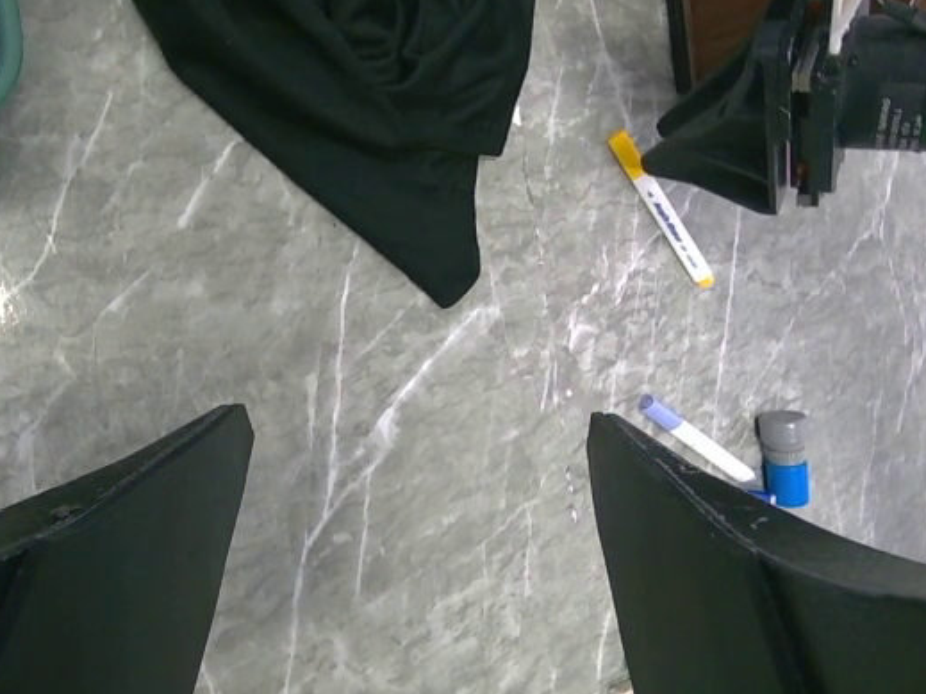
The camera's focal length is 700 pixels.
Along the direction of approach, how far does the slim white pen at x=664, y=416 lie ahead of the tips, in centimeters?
16.4 cm
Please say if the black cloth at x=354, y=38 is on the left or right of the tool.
left
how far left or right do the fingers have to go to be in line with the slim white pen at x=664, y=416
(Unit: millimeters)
right by 142 mm
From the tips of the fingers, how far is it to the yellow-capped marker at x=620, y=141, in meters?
0.333 m
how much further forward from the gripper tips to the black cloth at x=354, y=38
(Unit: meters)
0.210 m
